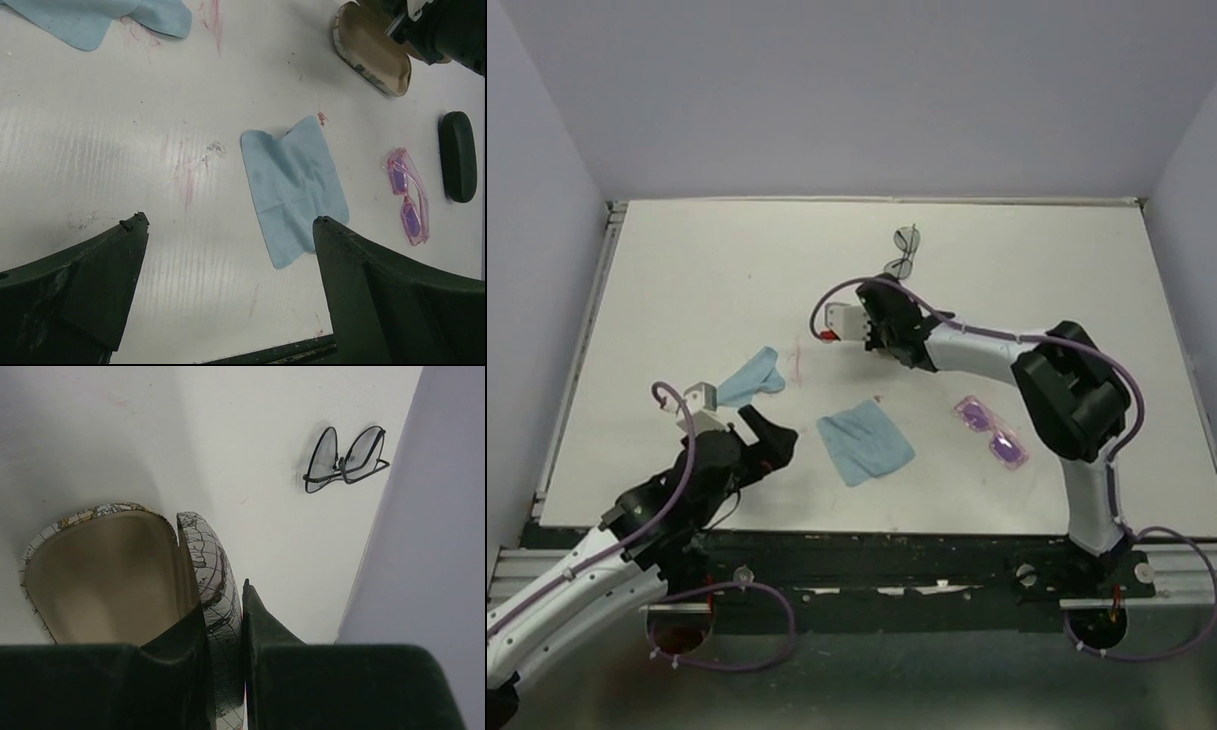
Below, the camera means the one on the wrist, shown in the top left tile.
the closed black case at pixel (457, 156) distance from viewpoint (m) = 0.494
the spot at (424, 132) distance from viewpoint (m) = 0.478
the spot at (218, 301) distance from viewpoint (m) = 0.239
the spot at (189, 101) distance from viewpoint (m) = 0.228
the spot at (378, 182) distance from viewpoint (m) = 0.390
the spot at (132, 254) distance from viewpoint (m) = 0.129
